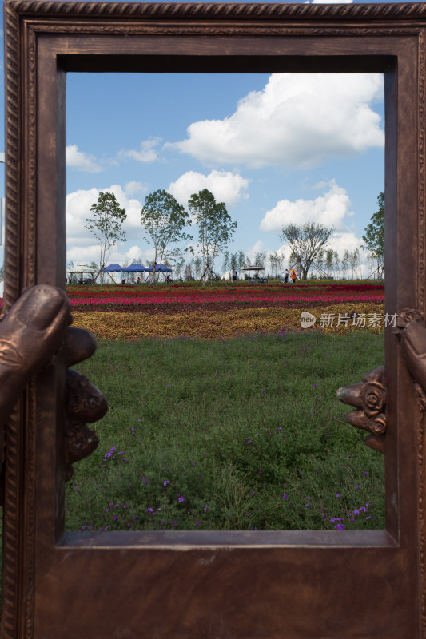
The point at x=56, y=46 is at a depth of 122 cm.
The bronze hand sculpture near x=377, y=382 is at a depth of 125 cm.
Along the camera's viewing axis, the point at x=13, y=365 is 114 cm out.
